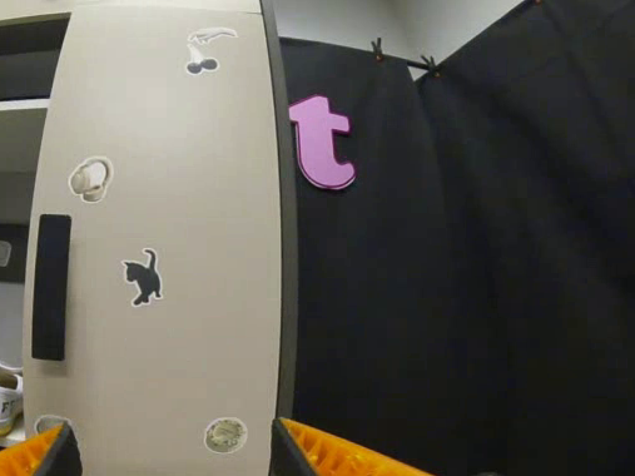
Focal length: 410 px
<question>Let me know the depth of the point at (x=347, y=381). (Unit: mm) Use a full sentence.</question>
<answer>In this image, the depth of the point at (x=347, y=381) is roughly 893 millimetres.</answer>
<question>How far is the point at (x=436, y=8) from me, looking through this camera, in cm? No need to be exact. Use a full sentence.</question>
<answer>From where the picture was taken, the point at (x=436, y=8) is about 169 centimetres away.</answer>
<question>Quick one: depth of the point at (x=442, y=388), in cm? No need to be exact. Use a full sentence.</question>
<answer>The point at (x=442, y=388) appears at a camera distance of 94 centimetres.</answer>
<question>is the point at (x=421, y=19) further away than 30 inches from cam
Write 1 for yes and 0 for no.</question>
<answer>1</answer>
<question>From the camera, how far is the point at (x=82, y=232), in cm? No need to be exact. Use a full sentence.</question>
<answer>Measured from the camera, the point at (x=82, y=232) is 34 centimetres away.</answer>
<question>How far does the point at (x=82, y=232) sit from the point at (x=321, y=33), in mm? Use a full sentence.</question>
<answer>The actual distance between the point at (x=321, y=33) and the point at (x=82, y=232) is close to 1786 millimetres.</answer>
